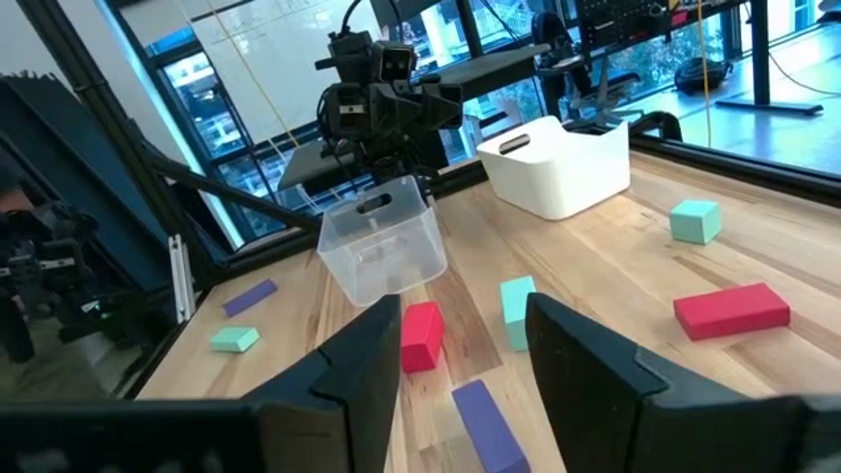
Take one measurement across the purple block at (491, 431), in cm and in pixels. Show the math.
Real size ≈ 2.4 cm
Endpoints: (472, 441), (506, 424)
Apparent size = √((506 − 472)² + (441 − 424)²) = 38 px
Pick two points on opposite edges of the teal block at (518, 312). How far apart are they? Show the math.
Real size ≈ 6.3 cm
Endpoints: (518, 279), (518, 350)
Apparent size = 350 − 279 = 71 px
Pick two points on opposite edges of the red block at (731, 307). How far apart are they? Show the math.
Real size ≈ 3.1 cm
Endpoints: (728, 290), (736, 332)
Apparent size = √((736 − 728)² + (332 − 290)²) = 43 px
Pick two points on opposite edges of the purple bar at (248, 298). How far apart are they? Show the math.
Real size ≈ 7.3 cm
Endpoints: (227, 311), (273, 284)
Apparent size = √((273 − 227)² + (311 − 284)²) = 53 px
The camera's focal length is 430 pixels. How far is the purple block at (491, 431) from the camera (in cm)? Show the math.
Distance from the camera = focal length × real size ÷ apparent size = 430 × 2.4 ÷ 38 = 27.2 cm
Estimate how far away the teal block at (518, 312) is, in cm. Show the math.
Distance from the camera = focal length × real size ÷ apparent size = 430 × 6.3 ÷ 71 = 38.2 cm
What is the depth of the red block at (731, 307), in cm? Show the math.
Distance from the camera = focal length × real size ÷ apparent size = 430 × 3.1 ÷ 43 = 31.0 cm
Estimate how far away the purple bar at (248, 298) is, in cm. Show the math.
Distance from the camera = focal length × real size ÷ apparent size = 430 × 7.3 ÷ 53 = 59.2 cm
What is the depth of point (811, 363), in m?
0.254
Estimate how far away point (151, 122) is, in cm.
264.1
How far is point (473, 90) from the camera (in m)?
1.106
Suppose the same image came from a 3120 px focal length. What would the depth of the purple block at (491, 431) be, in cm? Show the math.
Distance from the camera = focal length × real size ÷ apparent size = 3120 × 2.4 ÷ 38 = 197.1 cm
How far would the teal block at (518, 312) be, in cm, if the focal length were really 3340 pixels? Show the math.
Distance from the camera = focal length × real size ÷ apparent size = 3340 × 6.3 ÷ 71 = 296.4 cm
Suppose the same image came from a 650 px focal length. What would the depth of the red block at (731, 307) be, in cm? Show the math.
Distance from the camera = focal length × real size ÷ apparent size = 650 × 3.1 ÷ 43 = 46.9 cm
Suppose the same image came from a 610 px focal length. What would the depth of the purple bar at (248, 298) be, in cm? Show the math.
Distance from the camera = focal length × real size ÷ apparent size = 610 × 7.3 ÷ 53 = 84.0 cm
